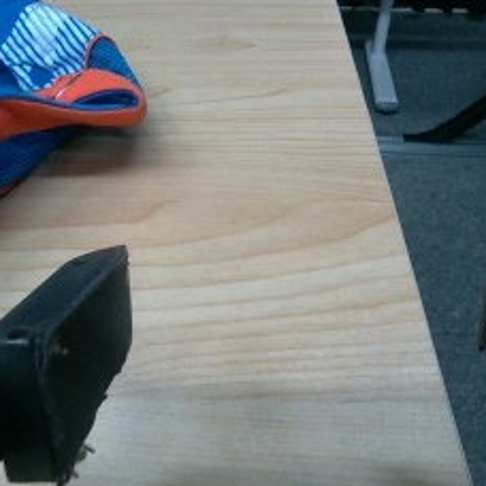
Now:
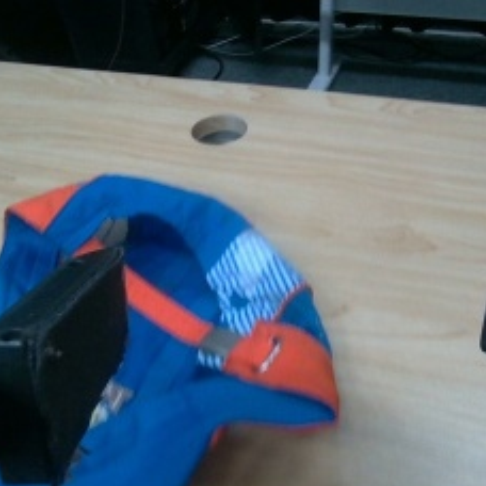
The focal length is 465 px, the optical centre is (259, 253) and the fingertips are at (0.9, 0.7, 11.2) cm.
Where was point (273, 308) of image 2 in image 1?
[77, 67]
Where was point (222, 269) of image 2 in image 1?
[15, 41]
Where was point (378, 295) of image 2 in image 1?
[199, 79]
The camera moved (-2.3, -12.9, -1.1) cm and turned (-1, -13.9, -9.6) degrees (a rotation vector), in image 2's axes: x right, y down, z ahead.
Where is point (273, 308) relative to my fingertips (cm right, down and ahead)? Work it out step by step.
Same point in image 1: (77, 67)
Lens distortion: small
Corrected for the turn = (77, 67) rotated by (1, 13.9, 9.6) degrees = (229, 50)
Disparity in y = 50 − 308 = -258 px
Pixels from centre = 50 − 253 = -203 px
Depth = (focal length × move down − pixels from centre × move ahead) ÷ disparity = (465 × (-12.9) − (-203) × (-1.1)) ÷ (-258) = (-5998.5 − 223.3) ÷ (-258) = -6221.8 ÷ (-258) = 24.1 cm
Right of the camera = (x − centre x) × depth ÷ focal length = (273 − 259) × 24.1 ÷ 465 = 0.7 cm
Down from the camera = (y − centre y) × depth ÷ focal length = (308 − 253) × 24.1 ÷ 465 = 2.9 cm
From the fingertips = (right, down, depth) − fingertips = (0.7, 2.9, 24.1) − (0.9, 0.7, 11.2) = (-0.2, 2.2, 12.9) cm
Between the fingers? no
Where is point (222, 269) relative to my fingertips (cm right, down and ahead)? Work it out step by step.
Same point in image 1: (15, 41)
Lens distortion: small
Corrected for the turn = (15, 41) rotated by (1, 13.9, 9.6) degrees = (178, 23)
Disparity in y = 23 − 269 = -246 px
Pixels from centre = 23 − 253 = -230 px
Depth = (focal length × move down − pixels from centre × move ahead) ÷ disparity = (465 × (-12.9) − (-230) × (-1.1)) ÷ (-246) = (-5998.5 − 253) ÷ (-246) = -6251.5 ÷ (-246) = 25.4 cm
Right of the camera = (x − centre x) × depth ÷ focal length = (222 − 259) × 25.4 ÷ 465 = -2.0 cm
Down from the camera = (y − centre y) × depth ÷ focal length = (269 − 253) × 25.4 ÷ 465 = 0.9 cm
From the fingertips = (right, down, depth) − fingertips = (-2.0, 0.9, 25.4) − (0.9, 0.7, 11.2) = (-2.9, 0.2, 14.2) cm
Between the fingers? no
